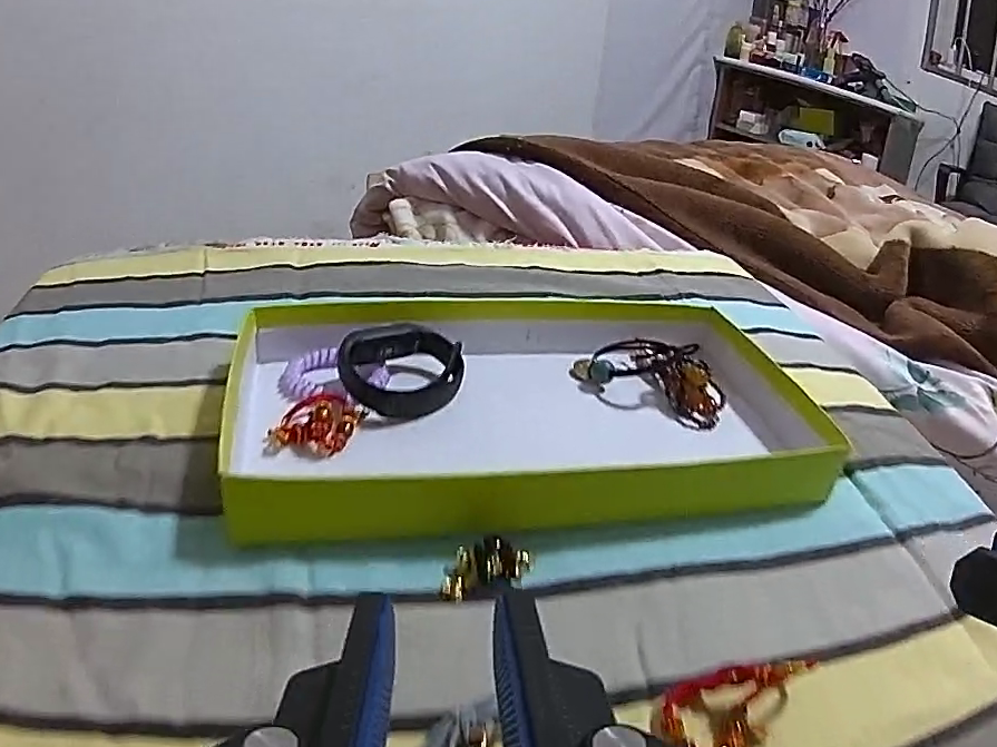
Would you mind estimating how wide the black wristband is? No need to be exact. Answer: About 62 millimeters.
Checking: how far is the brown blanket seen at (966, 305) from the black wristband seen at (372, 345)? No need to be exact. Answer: The distance is about 677 millimeters.
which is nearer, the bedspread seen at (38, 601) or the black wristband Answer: The bedspread is closest.
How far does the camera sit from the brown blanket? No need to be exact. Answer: I'd say 590 millimeters.
